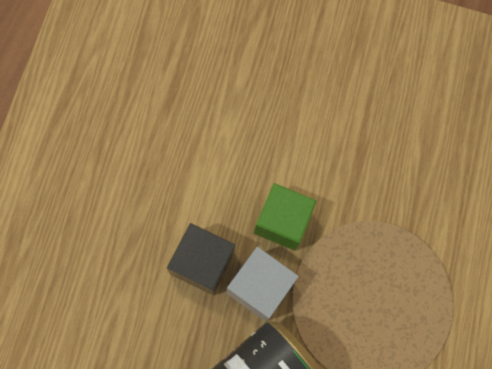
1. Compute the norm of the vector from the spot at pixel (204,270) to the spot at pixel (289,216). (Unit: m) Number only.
0.061
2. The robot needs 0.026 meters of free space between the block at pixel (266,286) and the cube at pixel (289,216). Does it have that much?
No.
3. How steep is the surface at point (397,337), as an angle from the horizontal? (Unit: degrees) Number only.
0
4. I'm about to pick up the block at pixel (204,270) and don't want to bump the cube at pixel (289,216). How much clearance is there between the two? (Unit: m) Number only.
0.017
